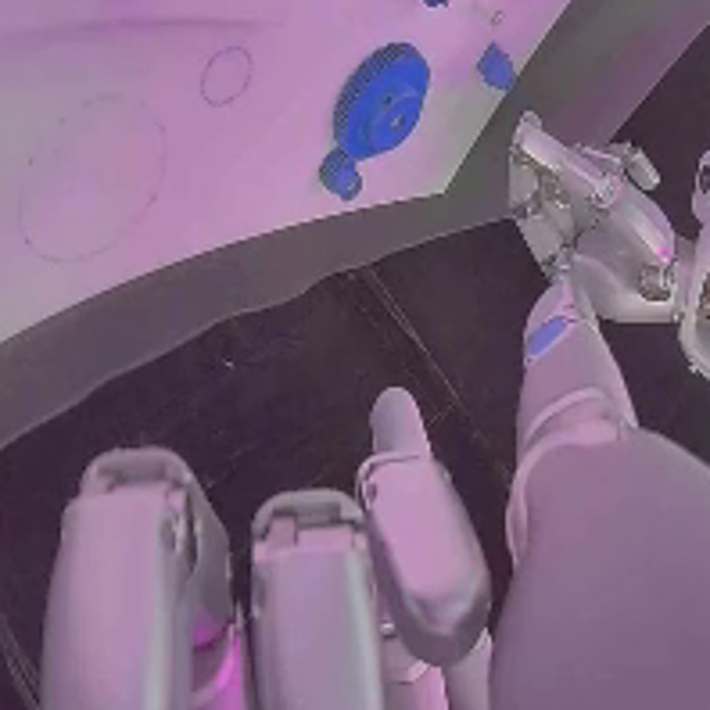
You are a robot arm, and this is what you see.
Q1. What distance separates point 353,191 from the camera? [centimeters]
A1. 29.8 centimeters

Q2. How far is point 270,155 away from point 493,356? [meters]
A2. 0.734 meters

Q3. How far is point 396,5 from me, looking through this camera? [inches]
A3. 9.3 inches

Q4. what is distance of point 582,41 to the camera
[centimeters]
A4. 38.3 centimeters

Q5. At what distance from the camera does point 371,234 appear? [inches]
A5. 16.2 inches

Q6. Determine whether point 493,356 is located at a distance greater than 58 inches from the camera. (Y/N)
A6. N

